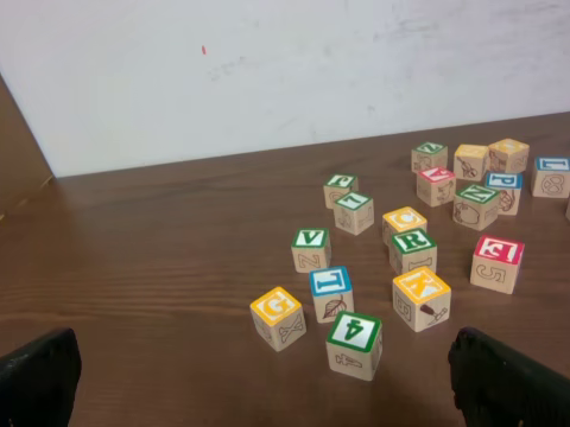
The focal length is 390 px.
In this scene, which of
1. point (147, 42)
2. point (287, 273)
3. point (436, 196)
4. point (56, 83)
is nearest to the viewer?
point (287, 273)

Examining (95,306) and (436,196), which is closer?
(95,306)

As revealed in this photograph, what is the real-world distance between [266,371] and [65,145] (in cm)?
58.6

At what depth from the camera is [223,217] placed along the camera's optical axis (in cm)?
47.4

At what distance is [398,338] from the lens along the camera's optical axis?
28.6cm

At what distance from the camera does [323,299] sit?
0.295 metres

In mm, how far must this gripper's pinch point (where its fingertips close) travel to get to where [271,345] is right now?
212

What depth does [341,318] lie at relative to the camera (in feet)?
0.894

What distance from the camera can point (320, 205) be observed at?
0.458m

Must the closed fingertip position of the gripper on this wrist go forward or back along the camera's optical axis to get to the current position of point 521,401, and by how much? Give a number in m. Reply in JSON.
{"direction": "back", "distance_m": 0.026}

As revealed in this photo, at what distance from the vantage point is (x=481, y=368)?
8.2 cm

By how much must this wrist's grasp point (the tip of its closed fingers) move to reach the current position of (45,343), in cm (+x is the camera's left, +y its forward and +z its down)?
(4.6, -1.3, -0.5)

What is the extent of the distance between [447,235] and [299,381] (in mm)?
203

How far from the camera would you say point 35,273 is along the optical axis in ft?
1.441

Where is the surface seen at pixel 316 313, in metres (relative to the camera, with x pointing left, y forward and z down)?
(-0.024, 0.303, 0.078)

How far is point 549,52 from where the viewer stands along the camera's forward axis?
52.0 cm

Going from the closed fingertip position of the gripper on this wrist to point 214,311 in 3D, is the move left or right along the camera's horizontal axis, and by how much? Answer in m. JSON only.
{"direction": "left", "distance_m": 0.056}

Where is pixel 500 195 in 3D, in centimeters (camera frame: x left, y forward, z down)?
(-20.3, 37.6, -1.7)

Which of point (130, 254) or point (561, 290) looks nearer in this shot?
point (561, 290)

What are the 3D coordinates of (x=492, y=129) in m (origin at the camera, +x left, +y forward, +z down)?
(-0.284, 0.546, -0.115)

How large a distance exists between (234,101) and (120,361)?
413 mm

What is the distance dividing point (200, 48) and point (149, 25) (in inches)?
3.11

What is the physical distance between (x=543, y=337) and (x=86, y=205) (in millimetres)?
575

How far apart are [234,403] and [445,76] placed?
19.68 inches

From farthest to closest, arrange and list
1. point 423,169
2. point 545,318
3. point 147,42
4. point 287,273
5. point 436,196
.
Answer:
point 147,42 > point 423,169 > point 436,196 > point 287,273 > point 545,318

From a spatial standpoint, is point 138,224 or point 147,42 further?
point 147,42

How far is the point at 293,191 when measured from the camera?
498 mm
